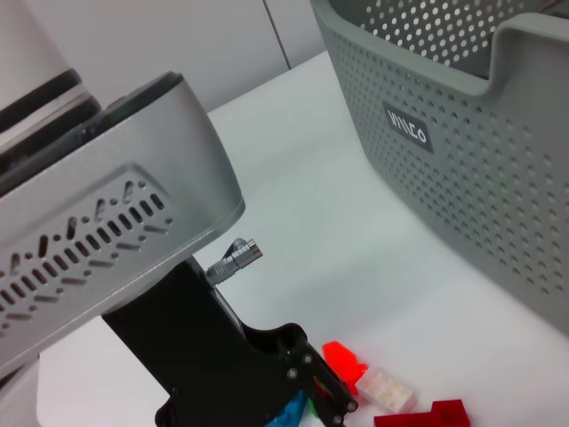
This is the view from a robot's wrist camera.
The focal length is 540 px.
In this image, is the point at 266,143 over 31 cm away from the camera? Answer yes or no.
yes
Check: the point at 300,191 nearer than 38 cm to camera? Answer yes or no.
no
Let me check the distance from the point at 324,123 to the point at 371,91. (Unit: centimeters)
22.9 cm
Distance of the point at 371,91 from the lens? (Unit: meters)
0.363 m
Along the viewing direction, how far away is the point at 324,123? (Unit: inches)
23.2 in
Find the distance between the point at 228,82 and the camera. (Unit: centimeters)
75.1 cm
